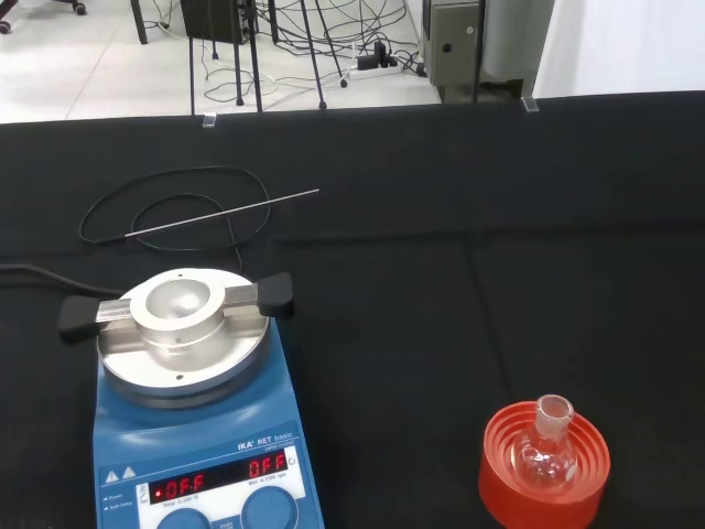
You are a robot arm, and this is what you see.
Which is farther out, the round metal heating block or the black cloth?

The black cloth

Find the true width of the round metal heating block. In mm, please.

126 mm

